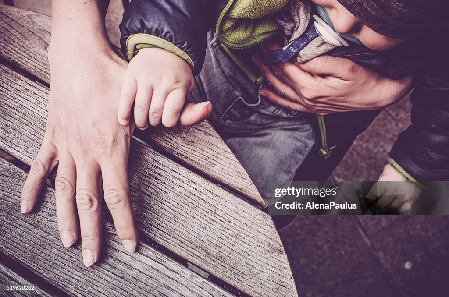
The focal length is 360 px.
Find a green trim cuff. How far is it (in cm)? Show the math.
Pixel: (155, 43)
Opposite edges: (126, 40), (194, 63)
Size in the image = √((194 - 126)² + (63 - 40)²) = 72 px
True size ≈ 6.2 cm
Depth = focal length · true size / size in the image = 360 · 6.2 / 72 = 31.0 cm
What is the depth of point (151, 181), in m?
0.335
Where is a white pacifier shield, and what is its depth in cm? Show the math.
Pixel: (329, 33)
Opposite edges: (313, 18), (348, 45)
Size in the image = √((348 - 313)² + (45 - 18)²) = 44 px
True size ≈ 4.1 cm
Depth = focal length · true size / size in the image = 360 · 4.1 / 44 = 33.5 cm
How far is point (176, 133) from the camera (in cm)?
34.4
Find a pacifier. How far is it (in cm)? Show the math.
Pixel: (331, 28)
Opposite edges: (316, 9), (362, 44)
Size in the image = √((362 - 316)² + (44 - 9)²) = 58 px
True size ≈ 5.1 cm
Depth = focal length · true size / size in the image = 360 · 5.1 / 58 = 31.7 cm
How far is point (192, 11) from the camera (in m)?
0.314
